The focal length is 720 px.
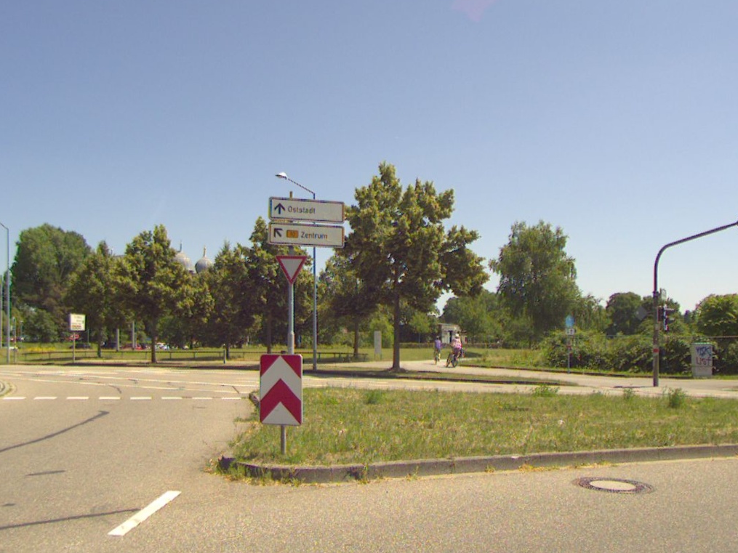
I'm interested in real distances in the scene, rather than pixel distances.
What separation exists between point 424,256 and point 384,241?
2056 mm

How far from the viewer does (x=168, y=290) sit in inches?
1891

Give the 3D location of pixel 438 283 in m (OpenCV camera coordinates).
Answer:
(3.22, 0.38, 34.87)

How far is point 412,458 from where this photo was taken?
780 cm

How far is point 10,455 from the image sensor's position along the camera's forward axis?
25.7 ft

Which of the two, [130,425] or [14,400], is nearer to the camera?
[130,425]

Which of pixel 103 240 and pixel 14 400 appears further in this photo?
pixel 103 240

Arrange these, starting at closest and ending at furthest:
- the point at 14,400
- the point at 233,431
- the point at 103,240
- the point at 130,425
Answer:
the point at 233,431, the point at 130,425, the point at 14,400, the point at 103,240

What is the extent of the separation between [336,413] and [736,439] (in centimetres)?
557

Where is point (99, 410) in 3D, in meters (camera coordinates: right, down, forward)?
(-5.01, 2.39, 12.73)

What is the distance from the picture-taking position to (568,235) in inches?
2490

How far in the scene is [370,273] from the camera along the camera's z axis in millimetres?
38482

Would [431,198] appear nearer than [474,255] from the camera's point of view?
Yes

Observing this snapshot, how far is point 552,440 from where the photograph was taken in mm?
9053

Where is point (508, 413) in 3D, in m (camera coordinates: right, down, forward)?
(2.18, 2.09, 11.50)

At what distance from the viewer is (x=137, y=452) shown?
8260 mm

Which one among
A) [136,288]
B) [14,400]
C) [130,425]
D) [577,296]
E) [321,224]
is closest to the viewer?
[130,425]

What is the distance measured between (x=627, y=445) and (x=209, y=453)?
5.18 metres

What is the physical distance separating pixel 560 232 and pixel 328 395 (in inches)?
2052

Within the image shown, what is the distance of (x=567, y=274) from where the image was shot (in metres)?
64.1

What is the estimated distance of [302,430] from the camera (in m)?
9.00

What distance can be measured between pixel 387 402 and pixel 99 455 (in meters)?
6.41

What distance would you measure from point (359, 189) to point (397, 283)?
4.92m
